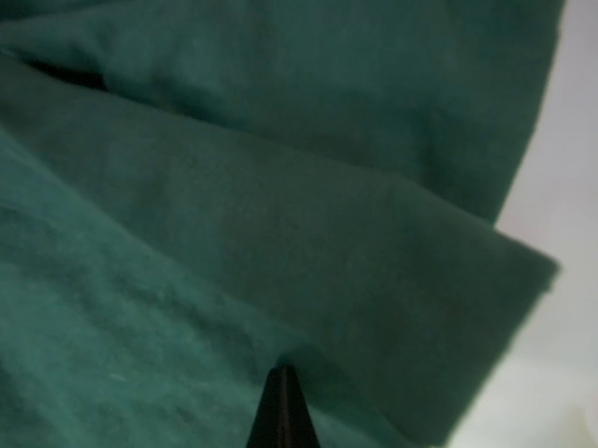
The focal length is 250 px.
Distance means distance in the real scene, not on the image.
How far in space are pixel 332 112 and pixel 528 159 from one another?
68mm

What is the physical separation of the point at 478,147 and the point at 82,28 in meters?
0.126

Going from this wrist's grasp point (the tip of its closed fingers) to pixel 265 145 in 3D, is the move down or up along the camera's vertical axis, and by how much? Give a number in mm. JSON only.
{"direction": "up", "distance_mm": 77}

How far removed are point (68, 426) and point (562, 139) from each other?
0.218 metres

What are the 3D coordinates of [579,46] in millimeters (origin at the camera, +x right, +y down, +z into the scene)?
(85, -50, 85)

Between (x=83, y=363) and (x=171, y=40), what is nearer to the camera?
(x=171, y=40)

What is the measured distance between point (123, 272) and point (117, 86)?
0.062 metres

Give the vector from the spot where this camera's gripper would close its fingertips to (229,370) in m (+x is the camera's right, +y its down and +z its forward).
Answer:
(-0.022, 0.002, 0.006)

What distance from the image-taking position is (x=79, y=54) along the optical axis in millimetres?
74

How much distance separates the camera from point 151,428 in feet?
0.332

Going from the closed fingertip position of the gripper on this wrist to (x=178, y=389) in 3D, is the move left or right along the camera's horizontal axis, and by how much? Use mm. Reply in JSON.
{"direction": "left", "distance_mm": 44}

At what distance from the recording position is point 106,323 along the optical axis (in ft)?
0.310

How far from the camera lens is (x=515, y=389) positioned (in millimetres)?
104

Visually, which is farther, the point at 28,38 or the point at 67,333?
the point at 67,333

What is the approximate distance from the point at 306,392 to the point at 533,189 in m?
0.107

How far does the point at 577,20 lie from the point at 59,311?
20.2cm

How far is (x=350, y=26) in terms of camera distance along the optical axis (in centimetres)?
7.9

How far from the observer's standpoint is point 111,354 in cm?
9.6

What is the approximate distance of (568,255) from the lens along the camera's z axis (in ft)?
0.314

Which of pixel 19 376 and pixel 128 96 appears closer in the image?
pixel 128 96

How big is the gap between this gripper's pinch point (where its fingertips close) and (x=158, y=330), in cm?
5.2

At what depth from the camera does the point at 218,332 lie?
0.098m

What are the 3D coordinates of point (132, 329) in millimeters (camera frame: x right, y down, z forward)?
(-68, 40, 95)

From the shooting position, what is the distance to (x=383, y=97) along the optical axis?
0.083 m

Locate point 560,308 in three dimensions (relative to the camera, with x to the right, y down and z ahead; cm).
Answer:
(9.6, 2.9, 9.9)
